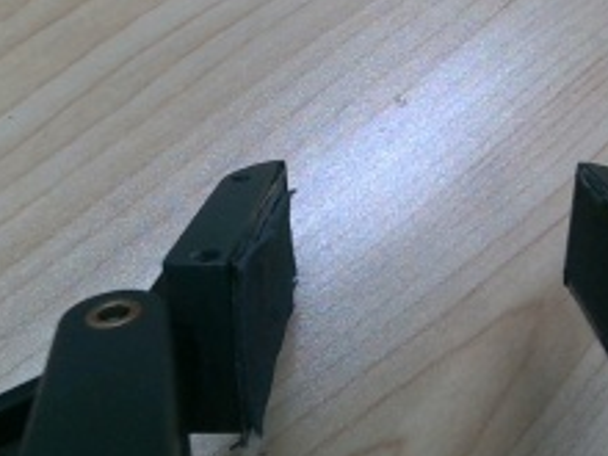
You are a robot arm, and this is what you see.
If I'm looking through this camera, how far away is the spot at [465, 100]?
~13.6 centimetres
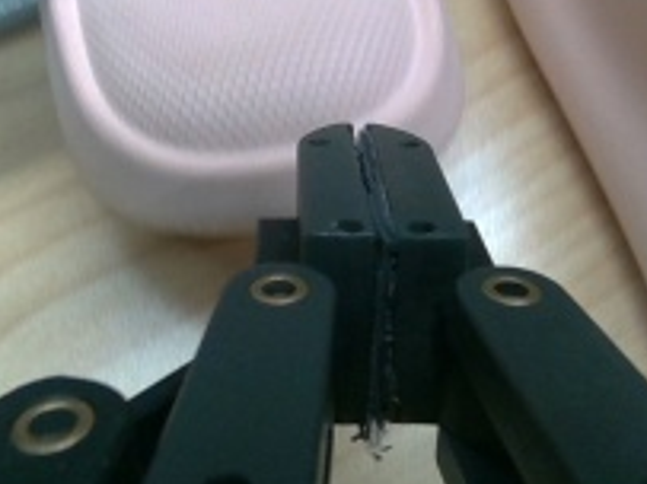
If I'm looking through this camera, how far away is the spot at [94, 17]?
~14.0 centimetres
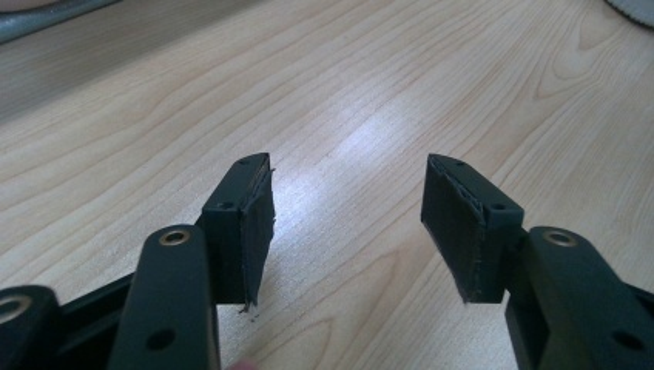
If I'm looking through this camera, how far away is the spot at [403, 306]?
~13.5 centimetres
